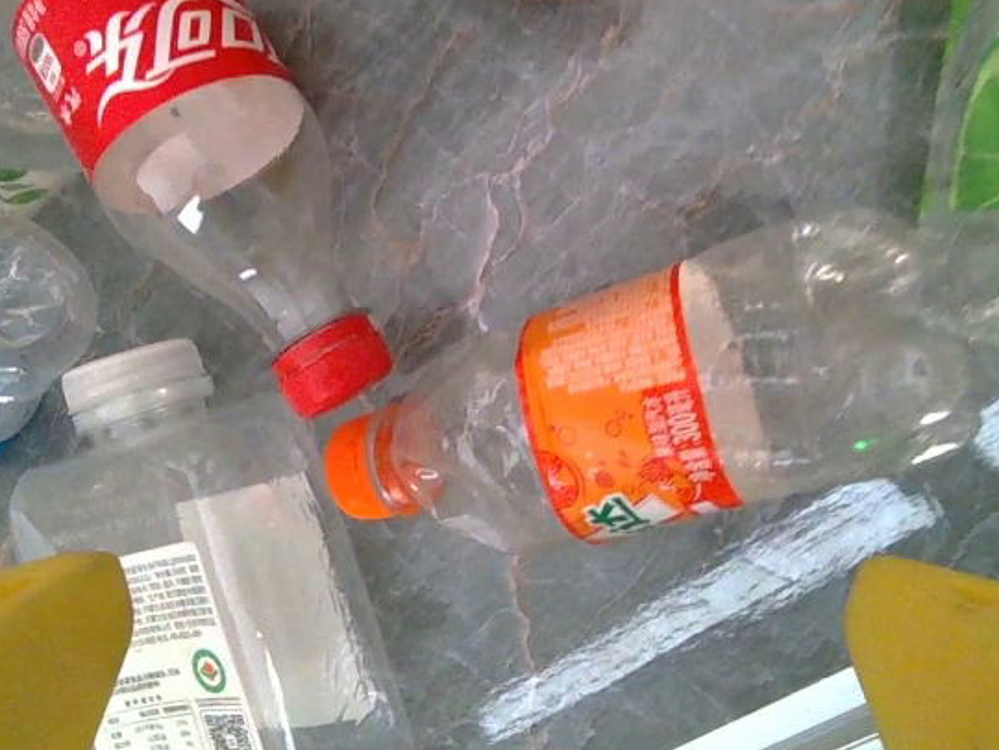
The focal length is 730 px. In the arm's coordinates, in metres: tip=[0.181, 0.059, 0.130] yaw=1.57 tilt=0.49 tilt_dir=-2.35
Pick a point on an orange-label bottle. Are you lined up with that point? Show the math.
Orange-label bottle: at (620, 437)
Spot straight below the gripper: (596, 447)
Error right in the image: about 0.005 m
Error up in the image: about 0.003 m
Image right, in the arm's axes = (cos(yaw), sin(yaw)) = (cos(1.57), sin(1.57)) = (0.001, 1.000)
Image up, in the arm's axes = (-sin(yaw), cos(yaw)) = (-1.000, 0.001)
Move = error right * image right + error up * image up = 0.005 * (0.001, 1.000) + 0.003 * (-1.000, 0.001) = (-0.003, 0.005) m
Goal = tip + move = (0.181, 0.059) + (-0.003, 0.005) = (0.178, 0.064) m
Distance to move = sqrt((-0.003)^2 + 0.005^2) = 0.006 m
Lined up (within 0.02 m)? 0.006 < 0.02, so yes
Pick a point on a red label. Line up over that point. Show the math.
Red label: at (135, 25)
Spot straight below the gripper: (596, 447)
Error right in the image: about -0.113 m
Error up in the image: about 0.096 m
Image right, in the arm's axes = (cos(yaw), sin(yaw)) = (cos(1.57), sin(1.57)) = (0.001, 1.000)
Image up, in the arm's axes = (-sin(yaw), cos(yaw)) = (-1.000, 0.001)
Move = error right * image right + error up * image up = -0.113 * (0.001, 1.000) + 0.096 * (-1.000, 0.001) = (-0.096, -0.113) m
Goal = tip + move = (0.181, 0.059) + (-0.096, -0.113) = (0.085, -0.054) m
Distance to move = sqrt((-0.096)^2 + (-0.113)^2) = 0.148 m
Lined up before the move (within 0.02 m)? 0.148 >= 0.02, so no
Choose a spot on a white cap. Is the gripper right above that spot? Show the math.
White cap: at (152, 367)
Spot straight below the gripper: (596, 447)
Error right in the image: about -0.134 m
Error up in the image: about 0.006 m
Image right, in the arm's axes = (cos(yaw), sin(yaw)) = (cos(1.57), sin(1.57)) = (0.001, 1.000)
Image up, in the arm's axes = (-sin(yaw), cos(yaw)) = (-1.000, 0.001)
Move = error right * image right + error up * image up = -0.134 * (0.001, 1.000) + 0.006 * (-1.000, 0.001) = (-0.006, -0.134) m
Goal = tip + move = (0.181, 0.059) + (-0.006, -0.134) = (0.175, -0.075) m
Distance to move = sqrt((-0.006)^2 + (-0.134)^2) = 0.134 m
Lined up (within 0.02 m)? 0.134 >= 0.02, so no
